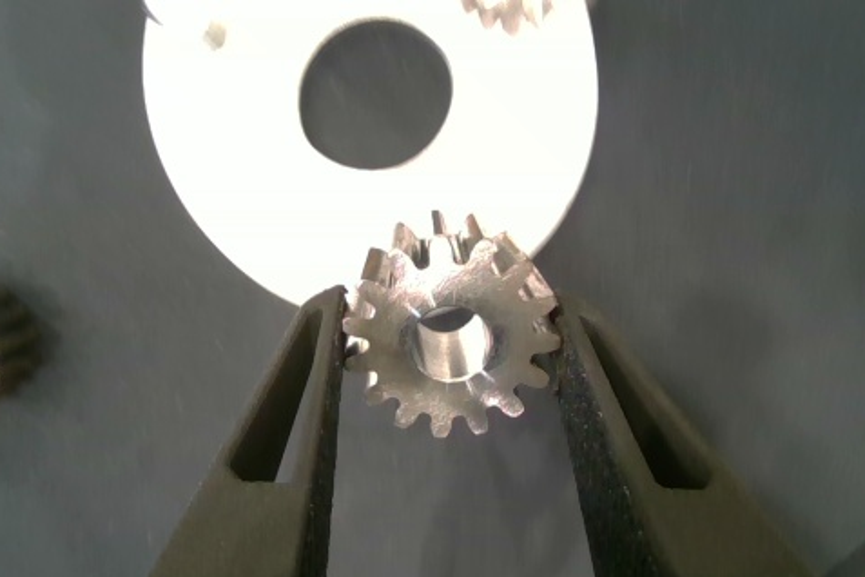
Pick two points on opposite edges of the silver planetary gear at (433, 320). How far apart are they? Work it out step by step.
Physical size ≈ 3.9 cm
Opposite edges: (351, 299), (549, 351)
Size in the image = √((549 − 351)² + (351 − 299)²) = 205 px
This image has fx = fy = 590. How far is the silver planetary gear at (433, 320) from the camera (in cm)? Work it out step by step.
Distance = focal length × physical size ÷ size in the image = 590 × 3.9 ÷ 205 = 11.2 cm
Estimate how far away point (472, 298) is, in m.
0.107
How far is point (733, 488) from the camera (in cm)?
7.6
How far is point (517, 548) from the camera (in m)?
0.219
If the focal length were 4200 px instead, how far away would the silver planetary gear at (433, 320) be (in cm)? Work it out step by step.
Distance = focal length × physical size ÷ size in the image = 4200 × 3.9 ÷ 205 = 79.9 cm
